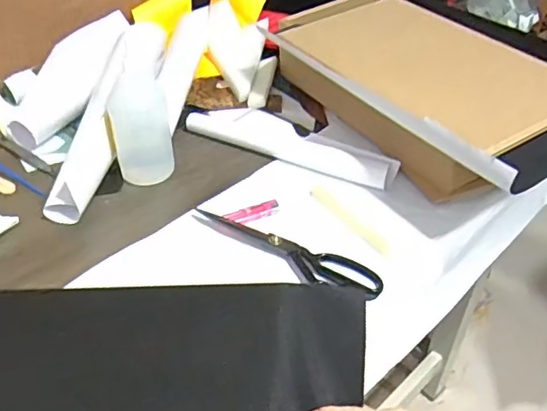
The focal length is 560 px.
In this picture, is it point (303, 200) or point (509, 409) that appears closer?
point (303, 200)

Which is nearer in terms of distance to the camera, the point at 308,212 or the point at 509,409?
the point at 308,212

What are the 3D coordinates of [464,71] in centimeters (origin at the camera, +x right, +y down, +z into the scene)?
(26.0, -18.1, 75.9)

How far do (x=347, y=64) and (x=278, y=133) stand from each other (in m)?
0.144

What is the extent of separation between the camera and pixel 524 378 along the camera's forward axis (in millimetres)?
1352

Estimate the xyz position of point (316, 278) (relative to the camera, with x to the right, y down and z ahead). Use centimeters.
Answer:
(4.8, 8.1, 62.6)

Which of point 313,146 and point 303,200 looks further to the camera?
point 313,146

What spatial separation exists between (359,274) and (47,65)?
615 millimetres

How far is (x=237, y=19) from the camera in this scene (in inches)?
42.27

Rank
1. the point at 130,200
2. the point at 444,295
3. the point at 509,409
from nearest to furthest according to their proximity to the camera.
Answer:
the point at 444,295 → the point at 130,200 → the point at 509,409

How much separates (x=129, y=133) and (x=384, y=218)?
13.75 inches

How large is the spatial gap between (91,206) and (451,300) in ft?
1.561

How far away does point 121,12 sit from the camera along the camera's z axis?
100.9 cm

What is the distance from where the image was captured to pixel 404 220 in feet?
2.381

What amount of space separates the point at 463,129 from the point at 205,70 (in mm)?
466

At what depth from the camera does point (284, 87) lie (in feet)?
3.188

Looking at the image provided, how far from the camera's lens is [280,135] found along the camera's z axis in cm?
84.6

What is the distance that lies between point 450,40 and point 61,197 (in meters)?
0.566

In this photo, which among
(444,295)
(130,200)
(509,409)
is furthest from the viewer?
(509,409)

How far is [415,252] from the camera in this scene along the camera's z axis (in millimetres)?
696

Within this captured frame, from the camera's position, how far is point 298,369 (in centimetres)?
30.5

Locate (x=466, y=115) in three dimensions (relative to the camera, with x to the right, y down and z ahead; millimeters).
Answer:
(251, -117, 727)

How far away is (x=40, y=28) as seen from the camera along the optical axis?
932mm
